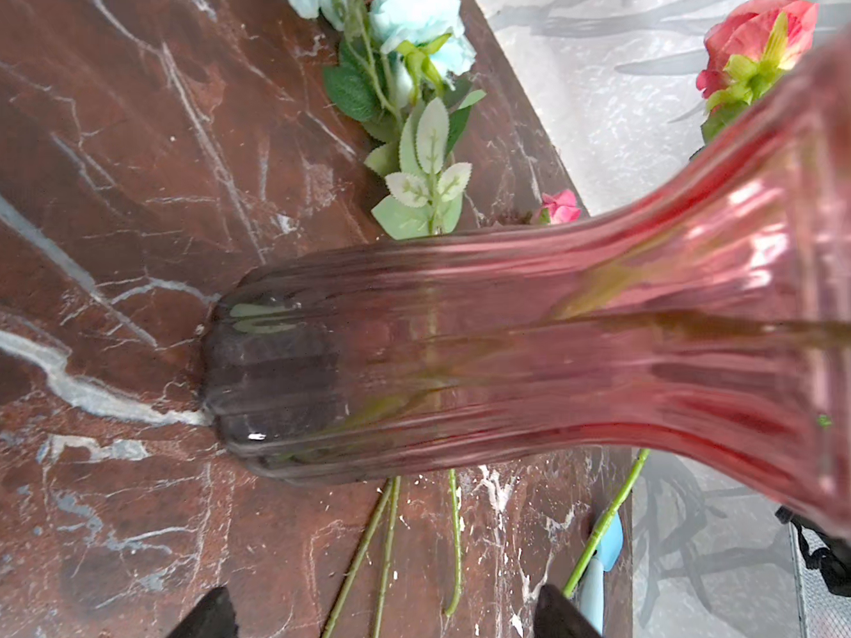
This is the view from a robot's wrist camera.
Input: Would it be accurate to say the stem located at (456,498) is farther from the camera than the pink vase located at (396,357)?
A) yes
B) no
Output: A
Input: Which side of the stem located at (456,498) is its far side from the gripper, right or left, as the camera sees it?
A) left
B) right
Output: B
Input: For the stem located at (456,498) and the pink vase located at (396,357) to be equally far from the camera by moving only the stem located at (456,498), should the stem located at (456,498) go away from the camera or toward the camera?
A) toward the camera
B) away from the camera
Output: A
